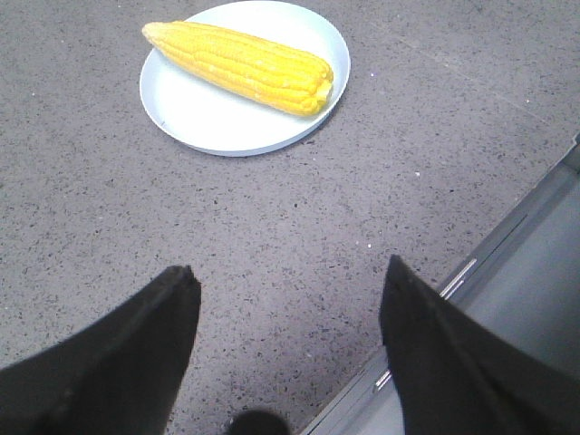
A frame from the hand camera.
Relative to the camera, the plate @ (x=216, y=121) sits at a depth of 0.379 m.
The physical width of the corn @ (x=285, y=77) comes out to 0.047 m.
